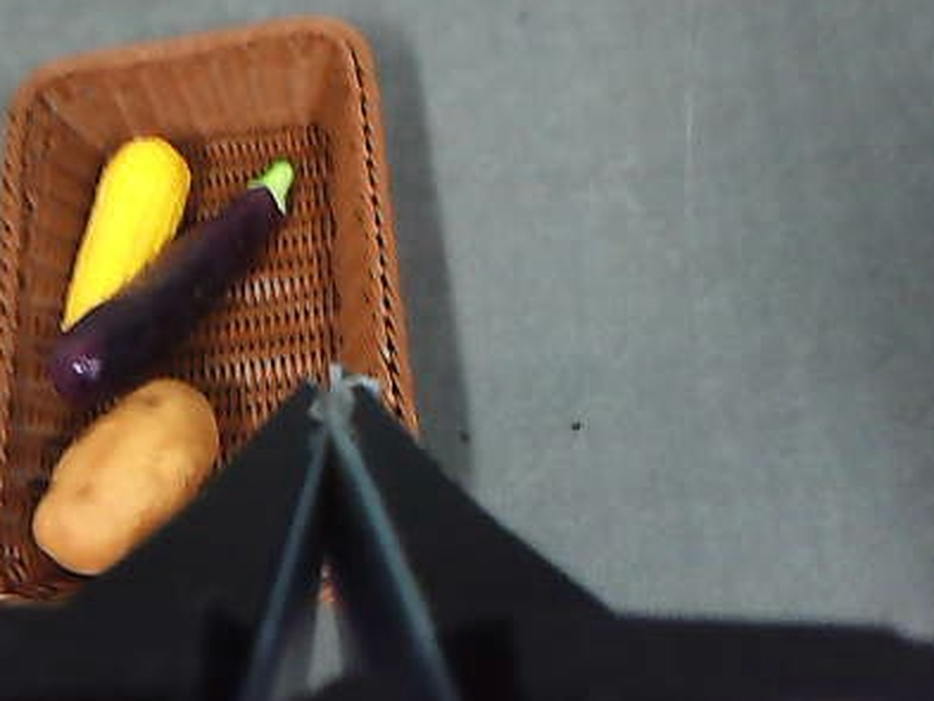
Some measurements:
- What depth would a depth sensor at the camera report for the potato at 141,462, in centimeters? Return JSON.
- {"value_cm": 45.5}
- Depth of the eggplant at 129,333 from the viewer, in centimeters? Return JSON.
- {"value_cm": 47.3}
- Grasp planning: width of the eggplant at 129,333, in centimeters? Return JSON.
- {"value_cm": 3.4}
